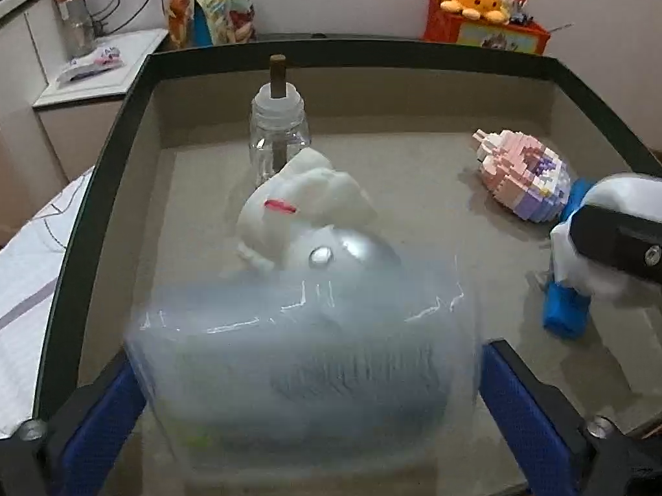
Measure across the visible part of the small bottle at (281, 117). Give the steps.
True span ≈ 2.5 cm
Endpoints: (250, 123), (304, 113)
Span in the image = sqrt((304 - 250)^2 + (123 - 113)^2) = 55 px
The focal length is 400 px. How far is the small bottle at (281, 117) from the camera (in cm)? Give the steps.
Depth = focal length * true span / span in the image = 400 * 2.5 / 55 = 18.2 cm
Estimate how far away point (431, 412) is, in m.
0.091
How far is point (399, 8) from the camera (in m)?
1.059
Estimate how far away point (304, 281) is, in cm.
10.3
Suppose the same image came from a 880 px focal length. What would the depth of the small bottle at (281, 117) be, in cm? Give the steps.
Depth = focal length * true span / span in the image = 880 * 2.5 / 55 = 40.0 cm
